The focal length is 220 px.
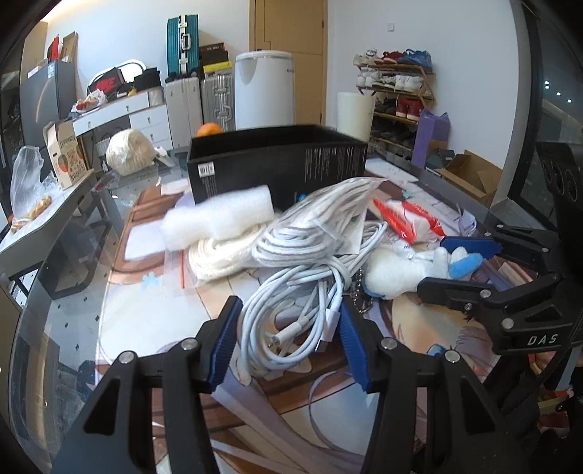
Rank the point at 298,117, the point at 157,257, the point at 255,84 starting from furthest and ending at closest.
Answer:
the point at 298,117 > the point at 255,84 > the point at 157,257

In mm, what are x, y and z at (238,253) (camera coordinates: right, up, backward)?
(-36, -7, -151)

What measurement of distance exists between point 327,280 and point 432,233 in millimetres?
142

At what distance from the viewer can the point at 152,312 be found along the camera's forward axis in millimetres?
132

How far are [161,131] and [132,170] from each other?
157.6 centimetres

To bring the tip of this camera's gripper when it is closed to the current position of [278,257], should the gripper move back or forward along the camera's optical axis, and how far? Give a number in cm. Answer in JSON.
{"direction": "back", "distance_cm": 2.3}

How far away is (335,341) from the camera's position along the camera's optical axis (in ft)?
0.402

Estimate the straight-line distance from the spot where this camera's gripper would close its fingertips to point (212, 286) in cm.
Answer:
6.2

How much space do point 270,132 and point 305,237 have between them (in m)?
0.220

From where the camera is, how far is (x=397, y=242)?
17.1 centimetres

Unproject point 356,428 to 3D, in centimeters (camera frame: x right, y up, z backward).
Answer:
(3.3, -9.3, -8.0)

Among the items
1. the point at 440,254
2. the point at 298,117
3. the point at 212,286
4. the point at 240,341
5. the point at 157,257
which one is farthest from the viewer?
the point at 298,117

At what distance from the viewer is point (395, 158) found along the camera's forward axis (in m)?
0.438

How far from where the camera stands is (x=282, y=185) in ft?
0.646

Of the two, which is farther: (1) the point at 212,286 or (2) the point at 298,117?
(2) the point at 298,117

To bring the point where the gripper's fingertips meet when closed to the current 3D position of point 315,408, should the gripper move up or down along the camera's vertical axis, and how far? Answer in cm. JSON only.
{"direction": "down", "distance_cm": 5.0}

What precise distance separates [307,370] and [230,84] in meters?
2.032

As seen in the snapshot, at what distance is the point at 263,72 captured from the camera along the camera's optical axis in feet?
1.181

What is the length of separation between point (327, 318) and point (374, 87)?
1.903 metres

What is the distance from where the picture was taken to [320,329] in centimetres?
10.4

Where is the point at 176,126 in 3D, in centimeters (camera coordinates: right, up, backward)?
(-97.5, 98.2, -153.9)

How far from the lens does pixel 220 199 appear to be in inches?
6.66

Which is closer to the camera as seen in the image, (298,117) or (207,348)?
(207,348)

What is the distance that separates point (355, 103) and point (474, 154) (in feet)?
4.356

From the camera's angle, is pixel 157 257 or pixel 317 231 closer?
pixel 317 231

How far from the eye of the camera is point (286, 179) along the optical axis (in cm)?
19.5

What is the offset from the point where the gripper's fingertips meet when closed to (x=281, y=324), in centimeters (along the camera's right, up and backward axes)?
(-0.5, -1.6, -0.2)
